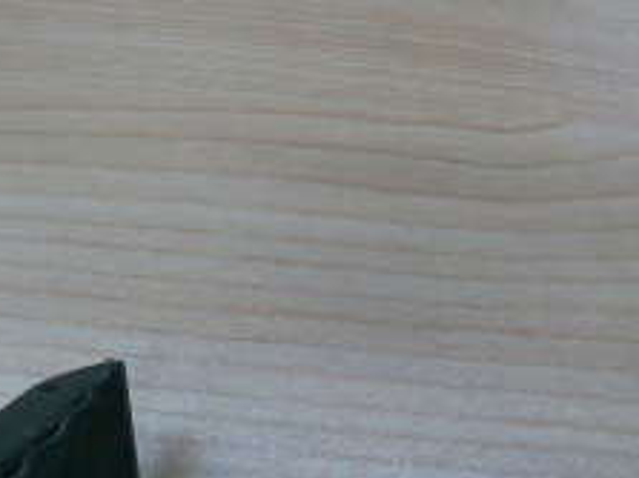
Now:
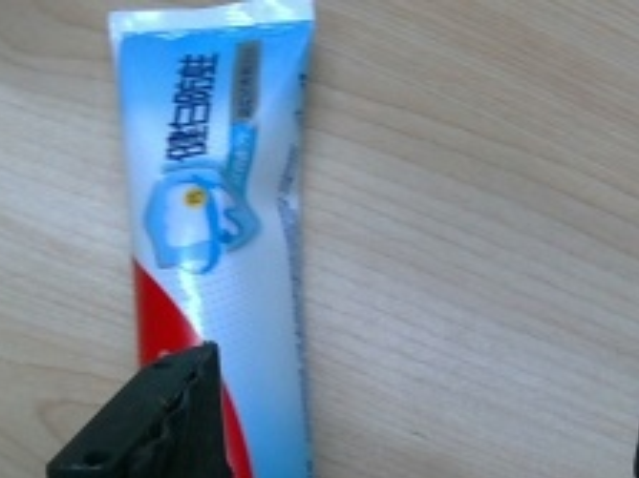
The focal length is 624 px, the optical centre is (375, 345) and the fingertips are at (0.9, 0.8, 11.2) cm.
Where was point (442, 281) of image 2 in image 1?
[109, 302]
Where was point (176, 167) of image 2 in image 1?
out of view
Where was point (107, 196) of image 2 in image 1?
out of view
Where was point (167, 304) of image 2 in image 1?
out of view
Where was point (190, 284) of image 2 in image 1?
out of view
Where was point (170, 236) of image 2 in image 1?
out of view
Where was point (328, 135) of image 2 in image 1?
out of view
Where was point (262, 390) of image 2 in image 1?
out of view
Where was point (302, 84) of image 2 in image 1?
out of view
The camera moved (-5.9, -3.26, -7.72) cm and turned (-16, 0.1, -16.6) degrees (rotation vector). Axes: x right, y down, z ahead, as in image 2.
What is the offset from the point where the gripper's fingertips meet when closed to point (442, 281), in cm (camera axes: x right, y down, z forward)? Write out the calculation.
Match in image 1: (109, 302)
Lens distortion: small
Without the rotation = (109, 302) rotated by (16, -0.1, 16.6) degrees = (138, 38)
Parallax in x = 138 − 442 = -304 px
Pixels from centre = 138 − 375 = -237 px
Depth = (focal length × move right − pixels from centre × move ahead) / parallax = (624 × (-5.9) − (-237) × (-7.72)) / (-304) = (-3681.6 − 1829.64) / (-304) = -5511.24 / (-304) = 18.1 cm
Right of the camera = (x − centre x) × depth / focal length = (442 − 375) × 18.1 / 624 = 1.9 cm
Down from the camera = (y − centre y) × depth / focal length = (281 − 345) × 18.1 / 624 = -1.9 cm
Offset = (right, down, depth) − fingertips = (1.9, -1.9, 18.1) − (0.9, 0.8, 11.2) = (1.0, -2.7, 6.9) cm
Between the fingers? no
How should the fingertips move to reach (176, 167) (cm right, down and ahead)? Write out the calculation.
Match in image 1: out of view, so can't triangulate
Depth ≈ 15.2 cm
Right of the camera = (x − centre x) × depth / focal length = (176 − 375) × 15.2 / 624 = -4.8 cm
Down from the camera = (y − centre y) × depth / focal length = (167 − 345) × 15.2 / 624 = -4.3 cm
Offset = (right, down, depth) − fingertips = (-4.8, -4.3, 15.2) − (0.9, 0.8, 11.2) = (-5.7, -5.1, 4.0) cm
Between the fingers? no
